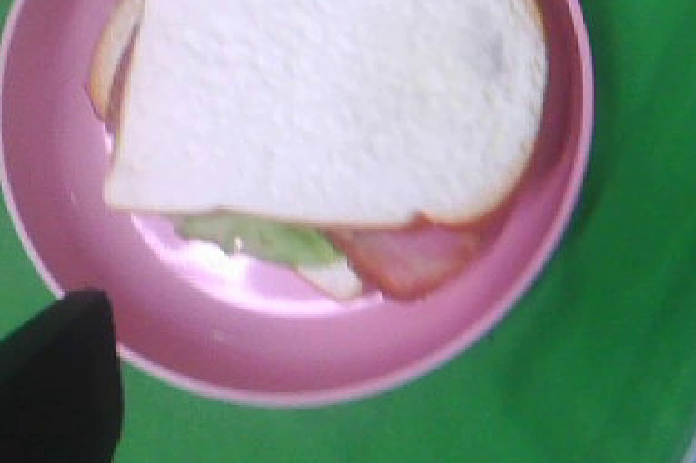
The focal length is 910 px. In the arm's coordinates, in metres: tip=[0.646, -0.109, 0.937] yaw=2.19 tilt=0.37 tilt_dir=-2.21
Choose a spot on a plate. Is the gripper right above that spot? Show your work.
Plate: pixel (226, 325)
Spot straight below the gripper: (471, 207)
Gap right in the image ≈ -0.086 m
Gap up in the image ≈ -0.047 m
Image right, in the arm's axes = (cos(yaw), sin(yaw)) = (cos(2.19), sin(2.19)) = (-0.580, 0.814)
Image up, in the arm's axes = (-sin(yaw), cos(yaw)) = (-0.814, -0.580)
Move = gap right × image right + gap up × image up = -0.086 × (-0.580, 0.814) + (-0.047) × (-0.814, -0.580) = (0.088, -0.043) m
New position = tip + move = (0.646, -0.109) + (0.088, -0.043) = (0.734, -0.152) m
Length of the move = √(0.088² + (-0.043)²) = 0.098 m
Lined up (within 0.02 m)? 0.098 ≥ 0.02, so no
